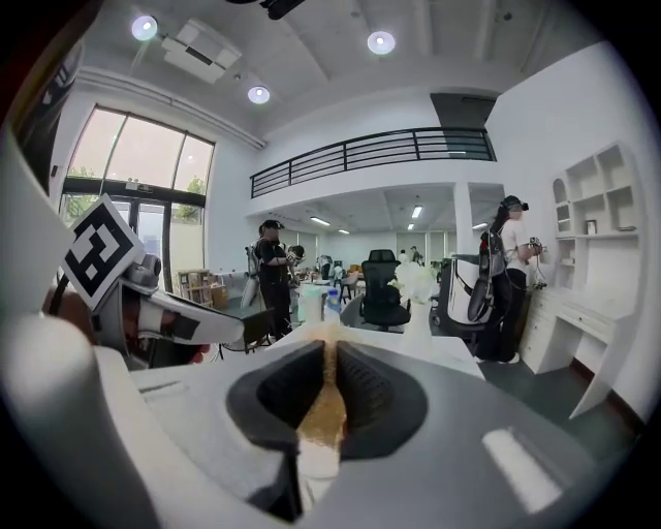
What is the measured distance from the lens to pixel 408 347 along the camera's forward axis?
39.2cm

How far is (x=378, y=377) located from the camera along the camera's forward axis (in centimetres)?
6.3

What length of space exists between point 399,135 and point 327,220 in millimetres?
3217

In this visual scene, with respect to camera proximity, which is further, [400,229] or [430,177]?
[400,229]

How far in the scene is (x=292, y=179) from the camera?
3654mm

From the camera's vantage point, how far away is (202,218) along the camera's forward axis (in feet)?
10.65

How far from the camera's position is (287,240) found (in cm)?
555.9

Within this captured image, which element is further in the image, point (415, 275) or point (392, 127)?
point (392, 127)

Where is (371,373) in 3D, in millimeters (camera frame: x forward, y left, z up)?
(68, -20, -56)

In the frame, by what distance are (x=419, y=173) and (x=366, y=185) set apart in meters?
1.07

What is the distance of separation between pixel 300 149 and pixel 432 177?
3.25m

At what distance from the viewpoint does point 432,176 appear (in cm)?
237.5

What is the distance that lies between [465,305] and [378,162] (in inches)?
118.49

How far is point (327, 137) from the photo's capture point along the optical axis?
319.9cm

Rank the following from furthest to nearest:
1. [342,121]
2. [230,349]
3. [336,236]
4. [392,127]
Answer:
1. [336,236]
2. [342,121]
3. [392,127]
4. [230,349]

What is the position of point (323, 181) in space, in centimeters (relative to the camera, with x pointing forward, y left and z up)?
(318.6, 16.9, 180.8)

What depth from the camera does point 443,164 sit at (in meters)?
2.26

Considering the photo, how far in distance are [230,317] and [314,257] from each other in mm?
5511

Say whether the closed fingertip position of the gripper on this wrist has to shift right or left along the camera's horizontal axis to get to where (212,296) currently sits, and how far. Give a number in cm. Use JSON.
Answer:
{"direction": "left", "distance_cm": 237.4}

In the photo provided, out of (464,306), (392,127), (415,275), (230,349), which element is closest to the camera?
(415,275)

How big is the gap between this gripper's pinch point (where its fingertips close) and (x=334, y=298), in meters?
0.49

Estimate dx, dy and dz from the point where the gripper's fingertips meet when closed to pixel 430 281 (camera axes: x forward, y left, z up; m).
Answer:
(0.230, -0.244, 0.009)

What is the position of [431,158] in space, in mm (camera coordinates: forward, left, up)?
(2414, -1968, 2071)

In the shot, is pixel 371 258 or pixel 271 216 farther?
pixel 271 216

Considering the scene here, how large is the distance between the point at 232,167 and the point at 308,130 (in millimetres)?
2370

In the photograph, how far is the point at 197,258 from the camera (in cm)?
312.7

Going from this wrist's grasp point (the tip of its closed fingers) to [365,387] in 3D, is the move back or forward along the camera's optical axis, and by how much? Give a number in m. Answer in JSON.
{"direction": "back", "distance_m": 0.036}
